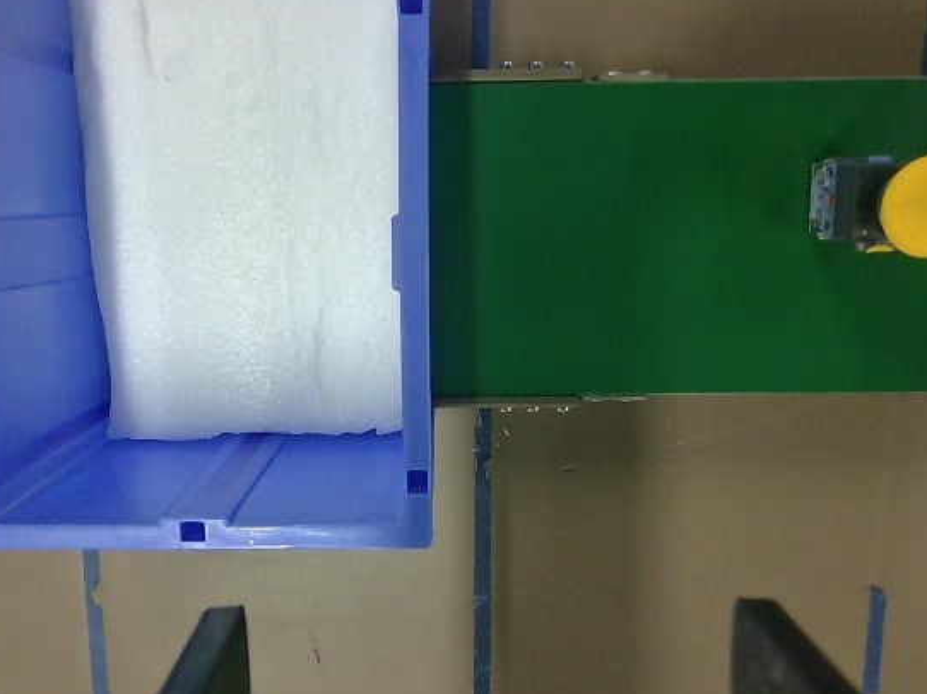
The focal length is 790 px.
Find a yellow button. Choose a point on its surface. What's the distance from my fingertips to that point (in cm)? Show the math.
Where the fingertips would meet: at (483, 622), depth ≈ 16.0 cm
Yellow button: at (924, 194), depth ≈ 30.2 cm
Ahead = object depth - fingertip depth = 30.2 - 16.0 = 14.2 cm
Right of the fingertips ≈ 18.0 cm
Down from the fingertips ≈ -11.3 cm
Distance = sqrt(ahead^2 + right^2 + down^2) = sqrt(14.2^2 + 18.0^2 + (-11.3)^2) = 25.6 cm
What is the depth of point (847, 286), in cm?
37.7
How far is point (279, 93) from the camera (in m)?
0.41
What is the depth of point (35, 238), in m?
0.37
